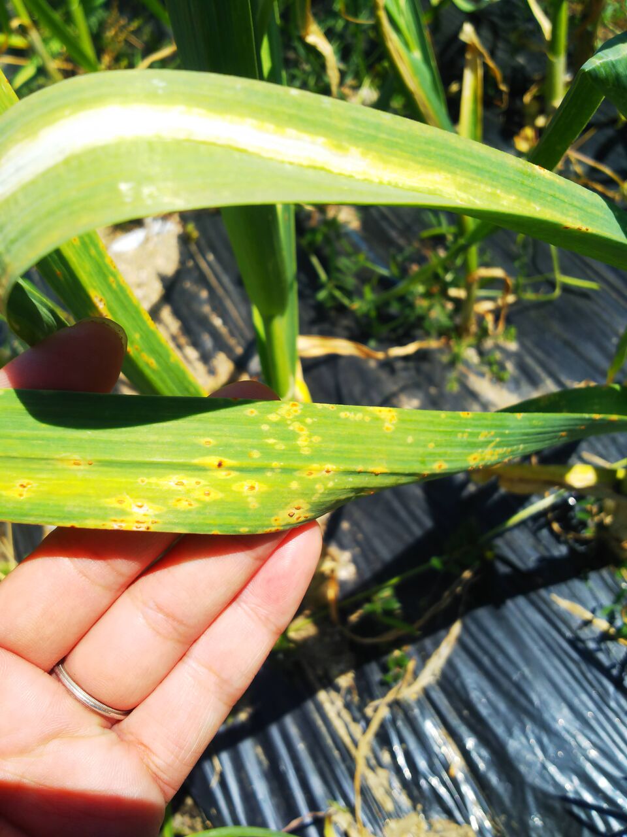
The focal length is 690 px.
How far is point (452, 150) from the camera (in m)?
0.10
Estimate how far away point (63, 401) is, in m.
0.12
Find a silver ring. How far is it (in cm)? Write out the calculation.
Location: (88, 697)
Edge pixels: (53, 670), (120, 720)
Size in the image = sqrt((120 - 53)^2 + (720 - 670)^2) = 84 px
True size: about 1.8 cm
Distance = focal length * true size / size in the image = 690 * 1.8 / 84 = 14.8 cm
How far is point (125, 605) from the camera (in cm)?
14.6
